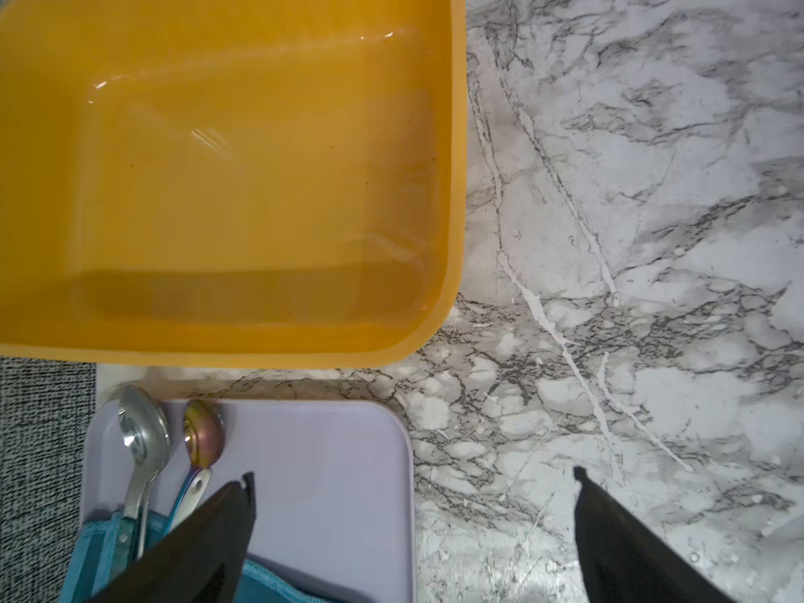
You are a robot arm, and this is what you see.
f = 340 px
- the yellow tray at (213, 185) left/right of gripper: left
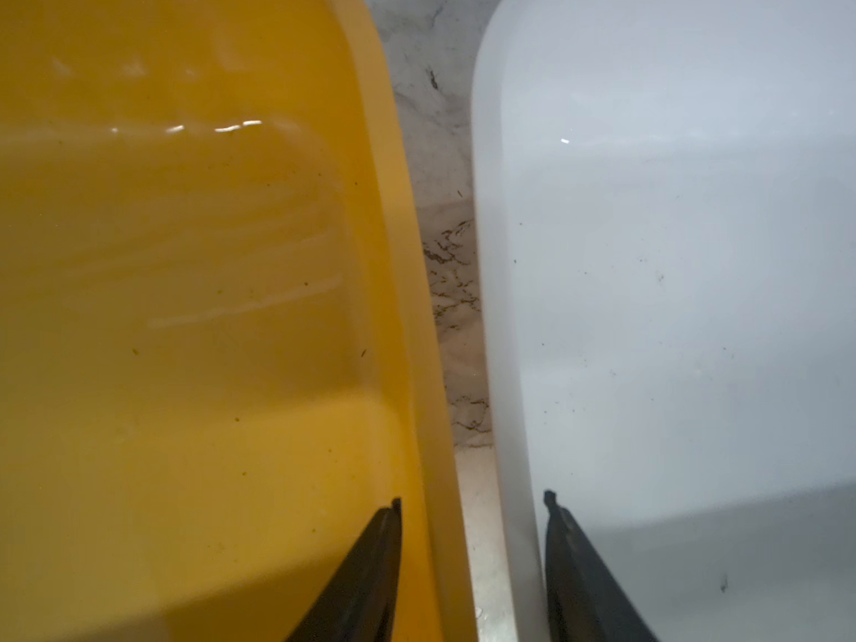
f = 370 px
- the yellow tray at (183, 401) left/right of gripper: left
